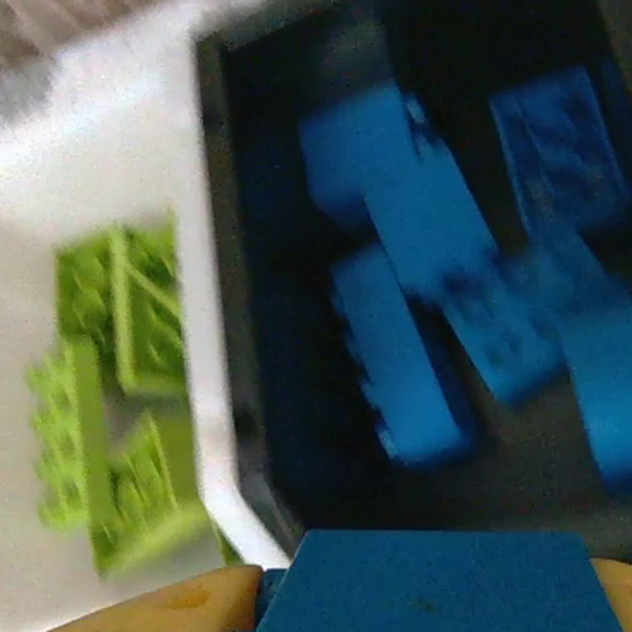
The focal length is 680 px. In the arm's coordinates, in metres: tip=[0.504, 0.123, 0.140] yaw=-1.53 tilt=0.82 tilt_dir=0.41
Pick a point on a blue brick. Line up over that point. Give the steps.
Blue brick: pixel (436, 620)
Where the gripper would land: (418, 600)
Offset right in the picture ~ 0.012 m
Offset up in the picture ~ 0.000 m
Picture right, in the arm's axes = (cos(yaw), sin(yaw)) = (cos(-1.53), sin(-1.53)) = (0.041, -0.999)
Picture up, in the arm's axes = (-sin(yaw), cos(yaw)) = (0.999, 0.041)
Move = offset right * picture right + offset up * picture up = 0.012 * (0.041, -0.999) + 0.000 * (0.999, 0.041) = (0.000, -0.012) m
Goal = tip + move = (0.504, 0.123) + (0.000, -0.012) = (0.504, 0.111) m
Distance to move = sqrt(0.000**2 + (-0.012)**2) = 0.012 m
Lined up before the move (within 0.02 m)? 0.012 < 0.02, so yes
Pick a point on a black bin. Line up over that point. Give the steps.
Black bin: pixel (226, 276)
Where the gripper would land: (418, 600)
Offset right in the picture ~ -0.067 m
Offset up in the picture ~ 0.077 m
Picture right, in the arm's axes = (cos(yaw), sin(yaw)) = (cos(-1.53), sin(-1.53)) = (0.041, -0.999)
Picture up, in the arm's axes = (-sin(yaw), cos(yaw)) = (0.999, 0.041)
Move = offset right * picture right + offset up * picture up = -0.067 * (0.041, -0.999) + 0.077 * (0.999, 0.041) = (0.074, 0.070) m
Goal = tip + move = (0.504, 0.123) + (0.074, 0.070) = (0.578, 0.193) m
Distance to move = sqrt(0.074**2 + 0.070**2) = 0.102 m
Lined up before the move (within 0.02 m)? 0.102 >= 0.02, so no
